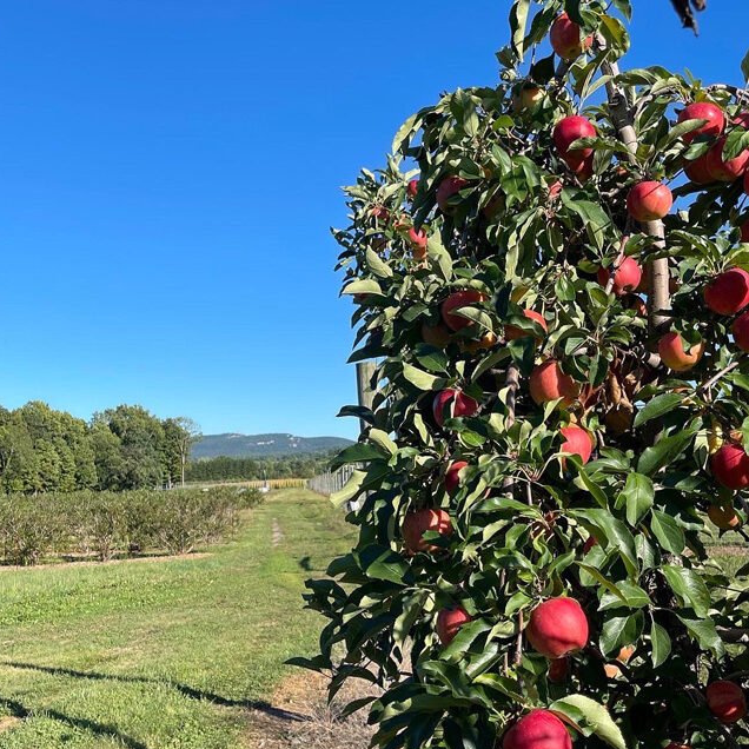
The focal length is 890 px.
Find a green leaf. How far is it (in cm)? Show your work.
Location: (591, 718)
Opposite edges: (559, 698), (624, 742)
Span in pixels = sqrt((624 - 559)^2 + (742 - 698)^2) = 78 px
True span ≈ 8.4 cm
Distance from the camera = focal length * true span / span in pixels = 890 * 8.4 / 78 = 95.8 cm
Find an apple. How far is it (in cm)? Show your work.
Location: (537, 743)
Opposite edges: (501, 743), (571, 744)
Span in pixels = sqrt((571 - 501)^2 + (744 - 743)^2) = 70 px
True span ≈ 7.4 cm
Distance from the camera = focal length * true span / span in pixels = 890 * 7.4 / 70 = 94.1 cm
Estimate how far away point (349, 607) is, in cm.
108.9
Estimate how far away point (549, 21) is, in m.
1.10
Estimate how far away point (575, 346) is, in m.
1.03
